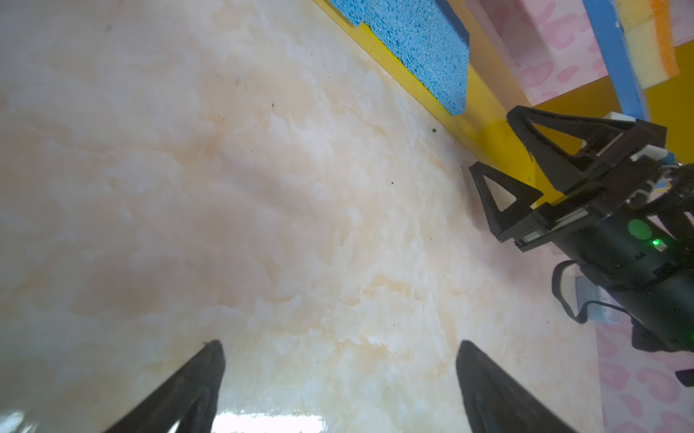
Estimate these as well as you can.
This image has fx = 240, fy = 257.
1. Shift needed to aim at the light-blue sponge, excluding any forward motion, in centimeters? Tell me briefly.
I'd say 8.7 cm to the right and 13.6 cm up.
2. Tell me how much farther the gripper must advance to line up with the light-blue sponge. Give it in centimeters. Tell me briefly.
I'd say 23.6 cm.
